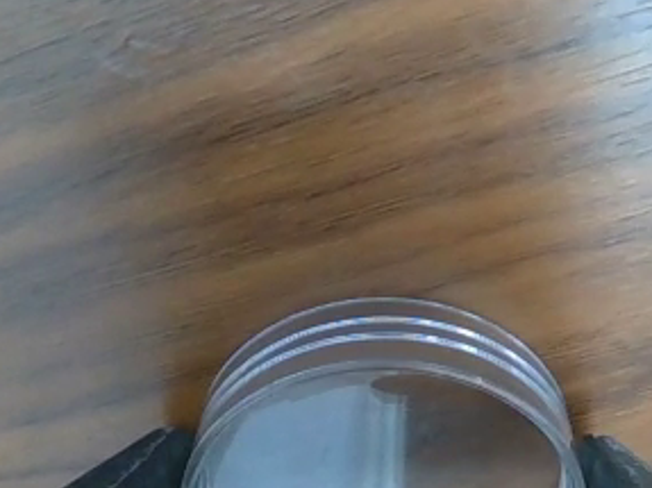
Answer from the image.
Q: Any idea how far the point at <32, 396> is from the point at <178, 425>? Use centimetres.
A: Around 2.3 centimetres.
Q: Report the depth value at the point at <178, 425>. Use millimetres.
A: 149 millimetres.
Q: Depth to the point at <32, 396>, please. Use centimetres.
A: Maybe 14.7 centimetres.
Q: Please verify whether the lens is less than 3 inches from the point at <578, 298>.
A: no
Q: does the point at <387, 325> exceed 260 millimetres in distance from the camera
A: no
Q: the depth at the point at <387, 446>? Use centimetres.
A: Depth: 14.6 centimetres.
